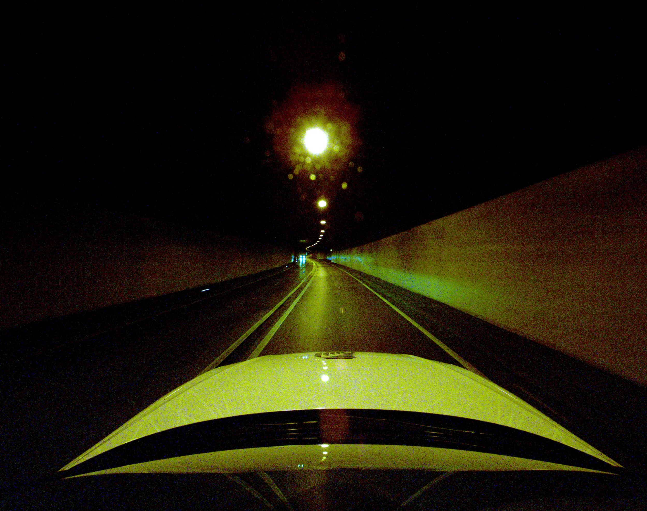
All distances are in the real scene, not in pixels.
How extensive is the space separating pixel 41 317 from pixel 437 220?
10.2 m

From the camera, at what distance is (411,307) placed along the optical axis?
7.15 meters

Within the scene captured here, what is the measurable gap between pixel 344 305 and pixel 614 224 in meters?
5.99

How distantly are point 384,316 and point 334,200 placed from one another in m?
9.34

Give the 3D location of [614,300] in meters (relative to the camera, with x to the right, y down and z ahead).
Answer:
(3.52, 0.54, 2.90)

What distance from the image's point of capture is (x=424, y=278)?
29.8 ft

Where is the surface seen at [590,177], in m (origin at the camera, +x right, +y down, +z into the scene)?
(3.53, -1.02, 3.19)

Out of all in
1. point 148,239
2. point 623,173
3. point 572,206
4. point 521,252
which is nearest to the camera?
point 623,173

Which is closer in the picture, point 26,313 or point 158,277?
point 26,313

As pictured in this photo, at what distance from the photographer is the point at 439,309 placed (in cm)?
631

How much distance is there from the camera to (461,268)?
6.48 meters

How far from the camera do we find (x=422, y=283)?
926 cm

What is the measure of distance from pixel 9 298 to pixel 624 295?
9.74 metres

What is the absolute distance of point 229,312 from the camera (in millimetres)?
7392

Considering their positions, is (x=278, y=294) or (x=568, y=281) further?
(x=278, y=294)

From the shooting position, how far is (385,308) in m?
7.16

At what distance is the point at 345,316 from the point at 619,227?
197 inches

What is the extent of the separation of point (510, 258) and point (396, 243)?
823 cm

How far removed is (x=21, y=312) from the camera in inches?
203

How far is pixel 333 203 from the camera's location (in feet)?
49.1

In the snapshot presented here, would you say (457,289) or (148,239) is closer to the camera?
(457,289)

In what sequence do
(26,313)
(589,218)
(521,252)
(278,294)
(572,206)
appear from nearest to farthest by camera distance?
(589,218) < (572,206) < (521,252) < (26,313) < (278,294)

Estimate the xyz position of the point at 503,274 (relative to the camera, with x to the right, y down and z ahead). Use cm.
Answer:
(359, 37, 486)
